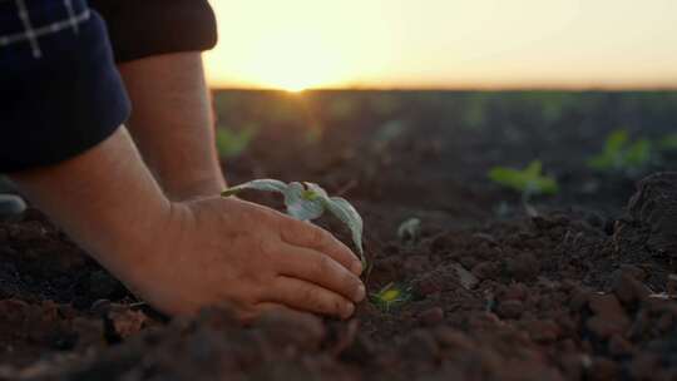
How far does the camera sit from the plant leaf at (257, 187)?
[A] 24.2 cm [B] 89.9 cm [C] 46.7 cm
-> [B]
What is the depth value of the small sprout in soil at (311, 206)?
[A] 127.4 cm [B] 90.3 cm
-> [B]
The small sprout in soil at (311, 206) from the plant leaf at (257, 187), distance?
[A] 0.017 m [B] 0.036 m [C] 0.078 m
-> [B]
